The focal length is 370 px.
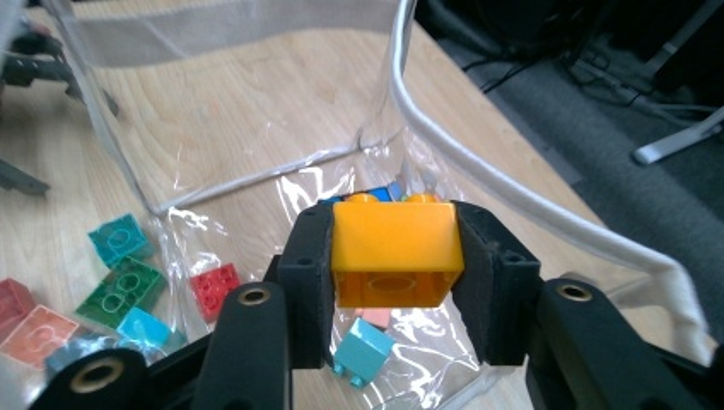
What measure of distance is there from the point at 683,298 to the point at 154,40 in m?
0.232

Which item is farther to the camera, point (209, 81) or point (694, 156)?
point (694, 156)

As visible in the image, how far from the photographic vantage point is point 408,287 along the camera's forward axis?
0.336 ft

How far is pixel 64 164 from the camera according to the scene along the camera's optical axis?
32.1 cm

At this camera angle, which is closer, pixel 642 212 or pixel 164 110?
pixel 164 110

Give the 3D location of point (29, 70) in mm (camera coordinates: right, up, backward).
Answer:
(-267, 108, -298)

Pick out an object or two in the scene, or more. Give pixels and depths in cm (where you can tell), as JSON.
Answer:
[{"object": "orange brick", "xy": [395, 250], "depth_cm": 9.1}, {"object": "red brick", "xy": [214, 287], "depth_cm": 26.7}, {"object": "clear bag", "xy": [256, 180]}, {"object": "light blue brick", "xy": [362, 352], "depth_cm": 25.1}]

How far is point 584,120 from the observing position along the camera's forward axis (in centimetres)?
148.9

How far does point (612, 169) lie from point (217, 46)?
1534 millimetres

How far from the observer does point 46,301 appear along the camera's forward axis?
0.263 metres

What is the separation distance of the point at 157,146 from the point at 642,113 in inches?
74.20

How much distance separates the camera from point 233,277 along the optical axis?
27.3 centimetres

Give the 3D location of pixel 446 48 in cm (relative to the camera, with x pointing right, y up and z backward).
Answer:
(36.7, 67.5, -159.8)

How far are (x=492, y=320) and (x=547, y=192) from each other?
1.185 feet

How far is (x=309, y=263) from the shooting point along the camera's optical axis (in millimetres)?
72

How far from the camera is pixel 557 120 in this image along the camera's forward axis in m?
1.464

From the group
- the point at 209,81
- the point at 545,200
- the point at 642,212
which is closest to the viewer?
the point at 545,200

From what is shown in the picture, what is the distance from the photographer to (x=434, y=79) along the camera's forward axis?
45.7 centimetres
